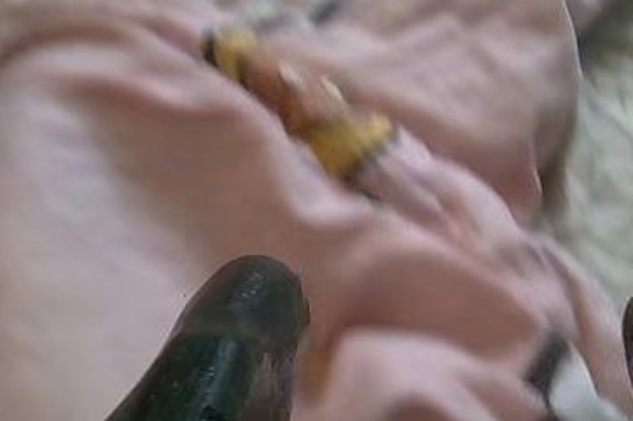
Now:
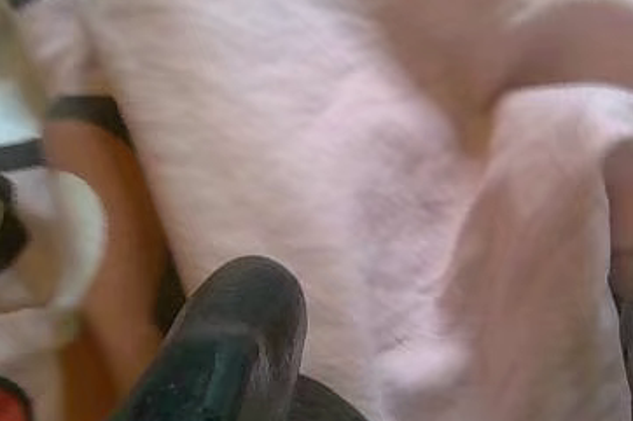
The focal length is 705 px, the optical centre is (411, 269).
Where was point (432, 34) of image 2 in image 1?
hidden
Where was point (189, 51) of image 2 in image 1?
[8, 313]
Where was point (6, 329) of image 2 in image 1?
out of view
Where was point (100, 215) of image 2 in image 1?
out of view
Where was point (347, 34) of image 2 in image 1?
[179, 289]
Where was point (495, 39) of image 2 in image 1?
[323, 291]
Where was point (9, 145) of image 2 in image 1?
out of view
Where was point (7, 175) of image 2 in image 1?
out of view
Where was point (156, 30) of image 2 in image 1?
out of view
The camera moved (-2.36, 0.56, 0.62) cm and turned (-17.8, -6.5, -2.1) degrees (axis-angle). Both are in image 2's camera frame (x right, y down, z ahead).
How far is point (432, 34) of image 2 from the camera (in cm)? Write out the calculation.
Match in image 1: hidden, so can't triangulate
Depth by eye: about 18.7 cm
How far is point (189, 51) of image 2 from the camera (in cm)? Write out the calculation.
Match in image 1: (8, 313)
Lens distortion: small
With the camera's turn undone = (8, 313) rotated by (17.8, 6.5, 2.1) degrees = (100, 81)
Disparity in x = 100 - 189 = -89 px
Pixels from centre = 100 - 411 = -311 px
Depth = (focal length * move right - pixels from centre * move ahead) / disparity = (705 * (-2.36) - (-311) * 0.62) / (-89) = (-1663.8 - (-192.82)) / (-89) = -1470.98 / (-89) = 16.5 cm
